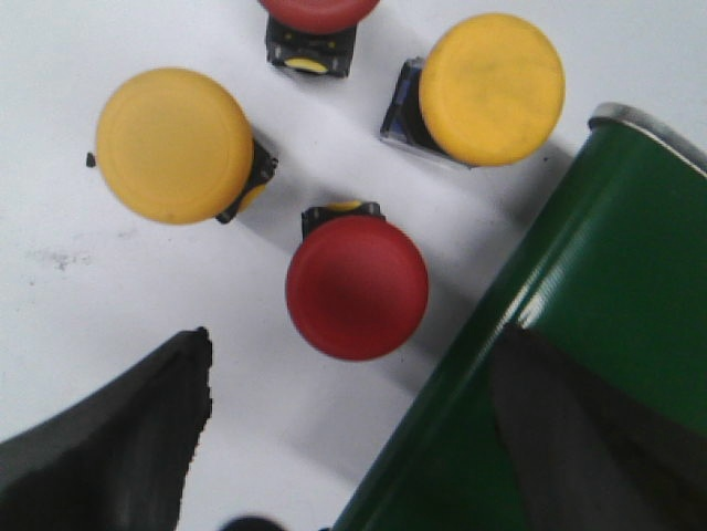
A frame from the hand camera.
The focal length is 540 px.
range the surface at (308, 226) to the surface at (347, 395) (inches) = 3.2
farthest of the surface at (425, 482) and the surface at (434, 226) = surface at (434, 226)
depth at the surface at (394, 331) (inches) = 5.7
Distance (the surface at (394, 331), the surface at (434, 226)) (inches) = 3.3
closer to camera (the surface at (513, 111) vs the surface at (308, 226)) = surface at (513, 111)
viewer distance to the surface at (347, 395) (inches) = 8.8
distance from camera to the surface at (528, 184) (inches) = 8.7
